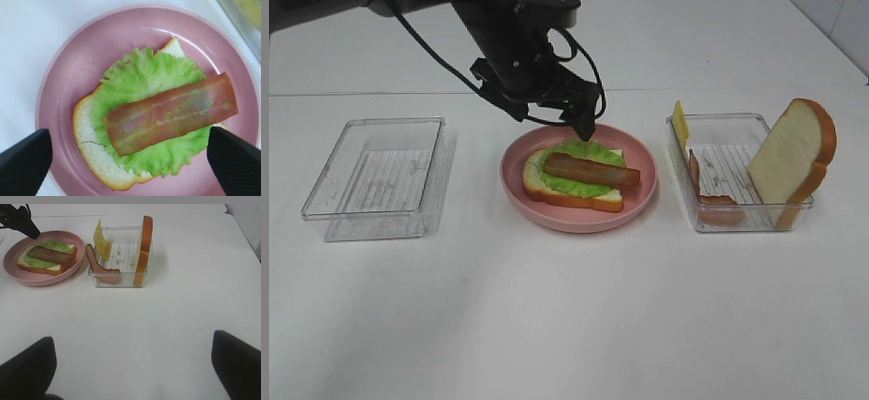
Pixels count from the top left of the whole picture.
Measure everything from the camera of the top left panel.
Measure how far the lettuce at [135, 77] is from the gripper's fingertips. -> about 7.6 cm
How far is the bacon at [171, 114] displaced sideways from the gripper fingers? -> right 3.5 cm
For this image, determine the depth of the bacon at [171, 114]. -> about 16.5 cm
